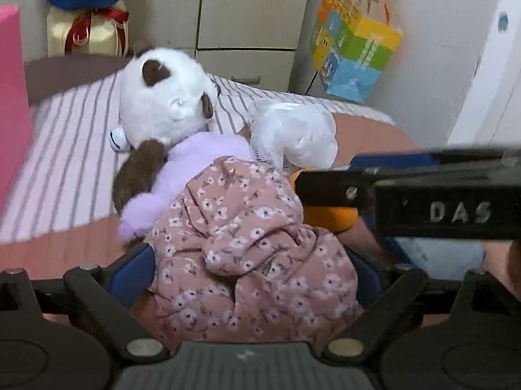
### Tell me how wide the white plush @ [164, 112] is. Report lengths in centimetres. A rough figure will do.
Approx. 7 centimeters

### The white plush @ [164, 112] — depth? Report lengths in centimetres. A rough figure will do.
Approx. 22 centimeters

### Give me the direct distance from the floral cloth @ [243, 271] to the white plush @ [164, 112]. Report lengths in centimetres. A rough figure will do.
Approx. 13 centimeters

